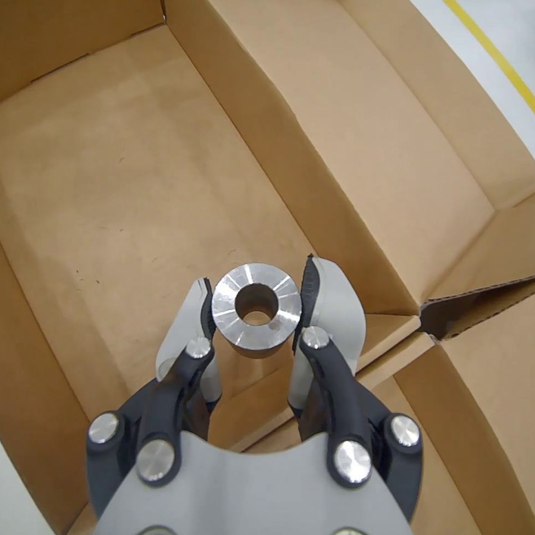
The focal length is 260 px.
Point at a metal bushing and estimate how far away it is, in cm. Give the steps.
Location: (254, 283)
Endpoints: (226, 274), (287, 339)
Apparent span = √((287 − 226)² + (339 − 274)²) = 89 px
Real span ≈ 3.7 cm
Distance from the camera = focal length × real span ÷ apparent span = 260 × 3.7 ÷ 89 = 10.8 cm
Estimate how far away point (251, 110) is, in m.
0.178
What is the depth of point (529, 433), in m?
0.138
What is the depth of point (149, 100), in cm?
20.9
